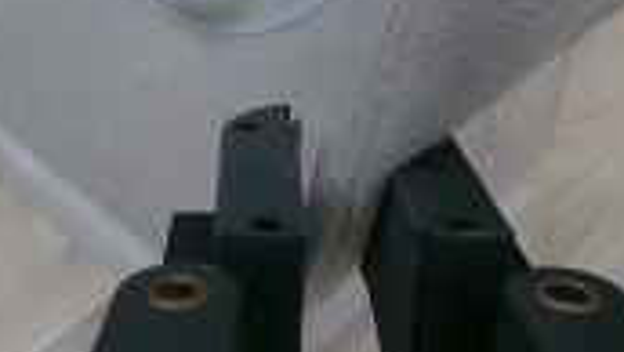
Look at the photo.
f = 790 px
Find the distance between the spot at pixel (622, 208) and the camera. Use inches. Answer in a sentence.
The spot at pixel (622, 208) appears at a camera distance of 10.5 in.
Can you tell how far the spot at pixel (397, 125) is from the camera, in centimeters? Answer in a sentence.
From where the picture was taken, the spot at pixel (397, 125) is about 9.3 cm away.
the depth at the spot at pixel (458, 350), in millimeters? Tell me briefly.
The depth of the spot at pixel (458, 350) is 86 mm.
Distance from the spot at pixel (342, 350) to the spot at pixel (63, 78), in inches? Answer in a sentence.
The distance of the spot at pixel (63, 78) from the spot at pixel (342, 350) is about 4.7 in.
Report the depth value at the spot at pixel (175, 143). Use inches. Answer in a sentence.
From where the picture was taken, the spot at pixel (175, 143) is about 6.4 in away.
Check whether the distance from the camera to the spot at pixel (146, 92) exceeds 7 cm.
yes
